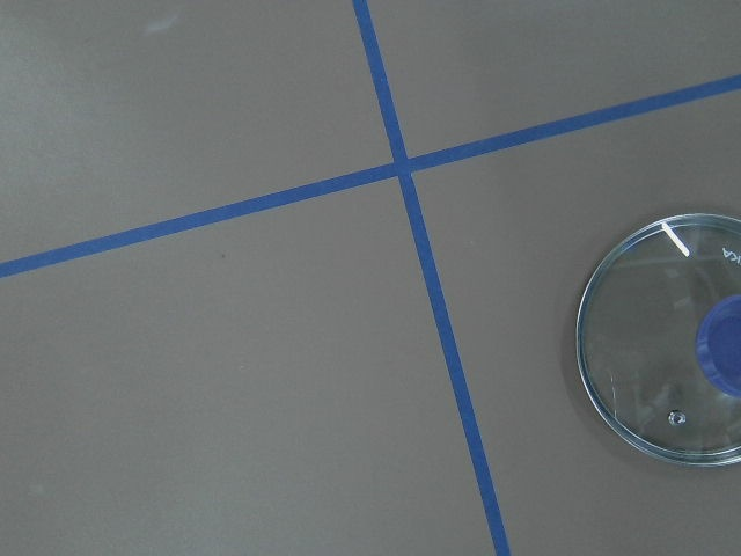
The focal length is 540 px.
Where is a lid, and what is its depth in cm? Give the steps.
Location: (660, 312)
Edges: (658, 221), (658, 456)
Size in pixels = 456 - 221 = 235 px
Physical size ≈ 16.4 cm
Depth = focal length × physical size / size in pixels = 540 × 16.4 / 235 = 37.7 cm
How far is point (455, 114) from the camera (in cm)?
38.5
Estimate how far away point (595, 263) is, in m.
0.383
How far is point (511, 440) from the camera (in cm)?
37.9
